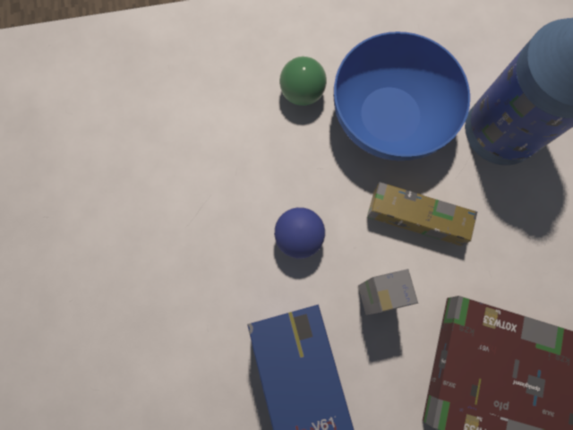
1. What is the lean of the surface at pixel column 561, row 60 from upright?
Approximately 33 deg
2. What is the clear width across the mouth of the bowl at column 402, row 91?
Approximately 0.112 meters
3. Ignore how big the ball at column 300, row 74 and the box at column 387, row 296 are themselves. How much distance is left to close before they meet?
Approximately 0.165 meters
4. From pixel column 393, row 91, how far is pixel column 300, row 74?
Approximately 0.098 meters
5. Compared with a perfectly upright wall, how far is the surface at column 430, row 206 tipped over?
Approximately 90 deg
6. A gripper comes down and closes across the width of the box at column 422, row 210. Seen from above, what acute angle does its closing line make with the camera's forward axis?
Approximately 17 deg
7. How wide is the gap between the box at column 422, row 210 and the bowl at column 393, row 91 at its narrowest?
Approximately 0.020 meters
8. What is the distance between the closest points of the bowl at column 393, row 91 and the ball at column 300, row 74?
Approximately 0.010 meters
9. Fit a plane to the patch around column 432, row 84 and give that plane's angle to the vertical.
Approximately 45 deg
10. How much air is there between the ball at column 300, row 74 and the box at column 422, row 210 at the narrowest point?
Approximately 0.094 meters
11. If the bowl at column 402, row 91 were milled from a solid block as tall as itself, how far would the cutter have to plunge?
Approximately 0.043 meters
